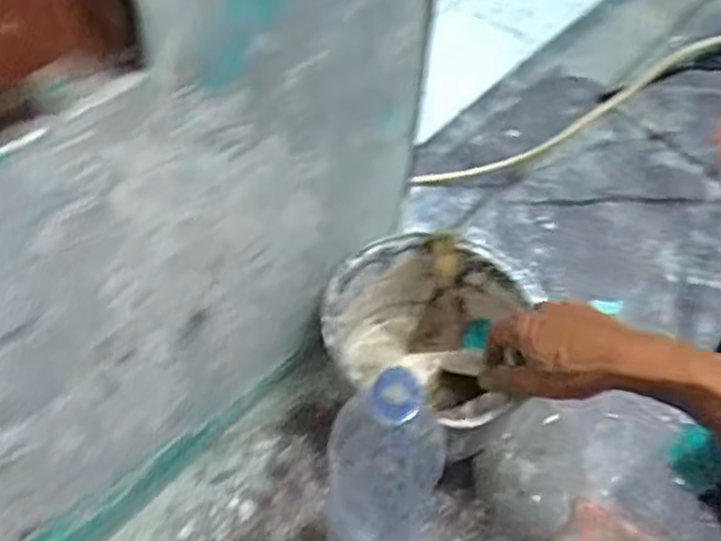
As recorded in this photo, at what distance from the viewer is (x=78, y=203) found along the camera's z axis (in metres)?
0.434

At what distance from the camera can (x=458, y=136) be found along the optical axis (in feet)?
3.724

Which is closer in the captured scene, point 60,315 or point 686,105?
point 60,315

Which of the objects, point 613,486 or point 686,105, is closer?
point 613,486

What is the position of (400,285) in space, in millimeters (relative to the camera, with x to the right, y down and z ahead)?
(48, 17, 835)

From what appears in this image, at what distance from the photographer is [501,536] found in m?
0.725

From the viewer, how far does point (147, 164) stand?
1.527 feet

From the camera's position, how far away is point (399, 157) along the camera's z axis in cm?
74.0

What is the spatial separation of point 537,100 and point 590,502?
2.183 feet

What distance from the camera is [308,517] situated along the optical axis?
2.396 ft

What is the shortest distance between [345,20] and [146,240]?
22.9cm

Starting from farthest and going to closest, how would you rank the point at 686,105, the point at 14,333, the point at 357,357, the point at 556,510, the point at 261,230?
1. the point at 686,105
2. the point at 357,357
3. the point at 556,510
4. the point at 261,230
5. the point at 14,333

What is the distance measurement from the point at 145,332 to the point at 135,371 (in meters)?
0.042

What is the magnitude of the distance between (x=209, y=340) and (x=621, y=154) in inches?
30.75

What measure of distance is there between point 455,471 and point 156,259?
0.416m

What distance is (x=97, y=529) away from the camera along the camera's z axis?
2.173ft

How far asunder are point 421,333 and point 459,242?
145 millimetres

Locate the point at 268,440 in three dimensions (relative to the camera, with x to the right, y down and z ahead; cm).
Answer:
(-10.2, 18.7, 77.3)

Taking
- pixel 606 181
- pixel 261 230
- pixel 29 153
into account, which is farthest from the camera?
pixel 606 181

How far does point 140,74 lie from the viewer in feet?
1.360

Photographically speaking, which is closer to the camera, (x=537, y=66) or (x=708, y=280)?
(x=708, y=280)

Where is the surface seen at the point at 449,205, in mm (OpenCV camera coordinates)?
(127, -94, 1004)

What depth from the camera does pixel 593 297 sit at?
93.2 centimetres
